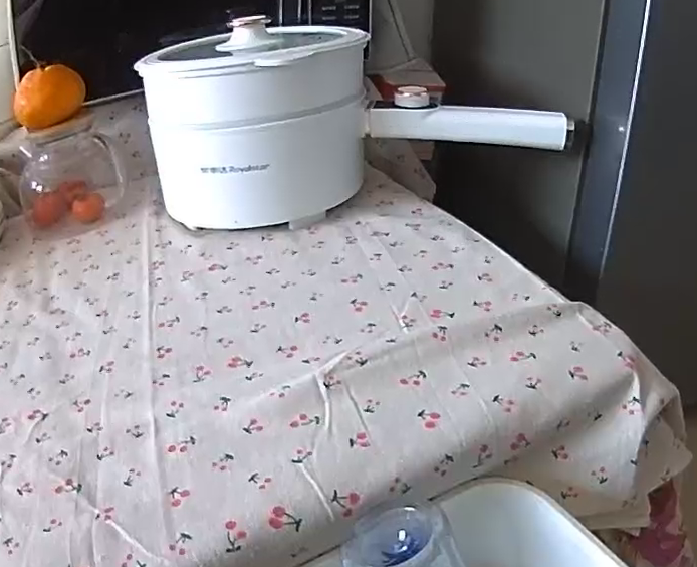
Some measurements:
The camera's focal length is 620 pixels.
in the picture how much farther away the spot at pixel [136, 156] is than the spot at pixel [202, 437]
(Unit: millimeters) No need to be exact. Tell me briefly. The spot at pixel [136, 156] is farther by 404 millimetres.
Check whether the distance from the camera to the spot at pixel [617, 139] exceeds 780 millimetres. Yes or no? No.
Camera distance of the spot at pixel [695, 460]? (Unit: millimeters) No need to be exact. Tell me briefly. It's 704 millimetres away.
Any idea how far the spot at pixel [202, 437] is from the spot at pixel [617, 139]? (Unit: millimeters) No need to be exact. Tell me briefly. The distance is about 452 millimetres.
